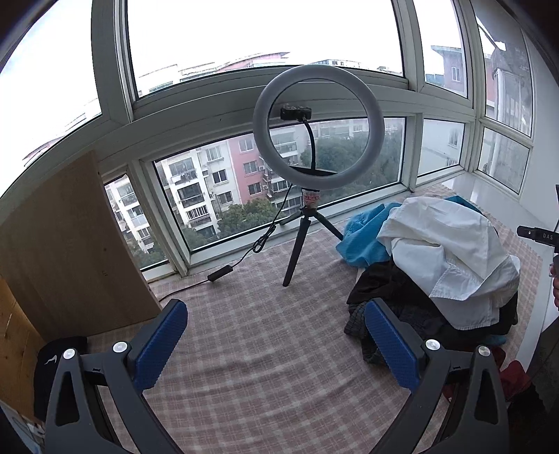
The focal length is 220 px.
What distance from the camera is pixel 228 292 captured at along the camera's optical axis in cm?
46.6

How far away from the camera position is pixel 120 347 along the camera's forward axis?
60 millimetres

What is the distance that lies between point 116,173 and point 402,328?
1.625 ft

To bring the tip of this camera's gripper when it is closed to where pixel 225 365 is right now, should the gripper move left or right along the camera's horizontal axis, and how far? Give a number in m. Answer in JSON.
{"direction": "left", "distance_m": 0.091}

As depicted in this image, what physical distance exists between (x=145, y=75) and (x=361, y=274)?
61.3 centimetres

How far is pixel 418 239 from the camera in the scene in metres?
0.328

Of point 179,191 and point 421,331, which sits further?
point 179,191

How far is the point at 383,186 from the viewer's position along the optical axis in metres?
0.724

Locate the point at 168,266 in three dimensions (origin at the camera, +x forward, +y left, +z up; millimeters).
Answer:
(535, 297, -84)

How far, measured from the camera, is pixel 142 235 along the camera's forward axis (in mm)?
480

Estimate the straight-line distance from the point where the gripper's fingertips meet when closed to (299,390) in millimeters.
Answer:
263

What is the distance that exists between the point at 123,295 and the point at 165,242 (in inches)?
6.51

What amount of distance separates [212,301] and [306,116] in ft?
1.453

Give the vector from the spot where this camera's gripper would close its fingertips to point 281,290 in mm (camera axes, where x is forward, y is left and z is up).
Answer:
(324, -9, -81)

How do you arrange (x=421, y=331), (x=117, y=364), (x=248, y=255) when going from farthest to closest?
1. (x=248, y=255)
2. (x=421, y=331)
3. (x=117, y=364)

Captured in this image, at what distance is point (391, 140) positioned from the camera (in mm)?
621

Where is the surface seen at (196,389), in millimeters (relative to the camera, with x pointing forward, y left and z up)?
(288, 141, -269)

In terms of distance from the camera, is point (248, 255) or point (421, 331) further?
point (248, 255)

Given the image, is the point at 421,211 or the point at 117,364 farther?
the point at 421,211

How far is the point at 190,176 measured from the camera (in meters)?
0.461

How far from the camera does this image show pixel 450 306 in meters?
0.229

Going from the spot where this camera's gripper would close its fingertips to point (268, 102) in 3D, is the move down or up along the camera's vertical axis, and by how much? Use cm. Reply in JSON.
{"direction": "up", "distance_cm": 27.4}

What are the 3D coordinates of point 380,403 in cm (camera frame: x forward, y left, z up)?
(23.3, -16.3, -26.5)

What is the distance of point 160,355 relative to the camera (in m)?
0.074

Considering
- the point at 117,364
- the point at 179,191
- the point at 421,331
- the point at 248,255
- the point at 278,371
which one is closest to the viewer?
the point at 117,364

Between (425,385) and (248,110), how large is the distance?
0.447 m

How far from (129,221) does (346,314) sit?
53.8 centimetres
